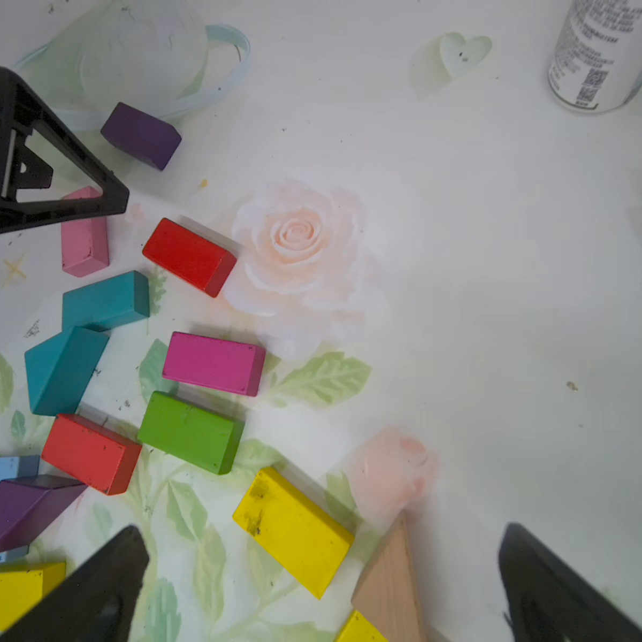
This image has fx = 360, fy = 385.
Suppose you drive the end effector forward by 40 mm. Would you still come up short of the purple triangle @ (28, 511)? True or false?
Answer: true
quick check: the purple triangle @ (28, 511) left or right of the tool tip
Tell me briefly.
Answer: From what I can see, left.
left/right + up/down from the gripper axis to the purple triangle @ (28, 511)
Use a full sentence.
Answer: The gripper should go 177 mm to the left and 96 mm down.
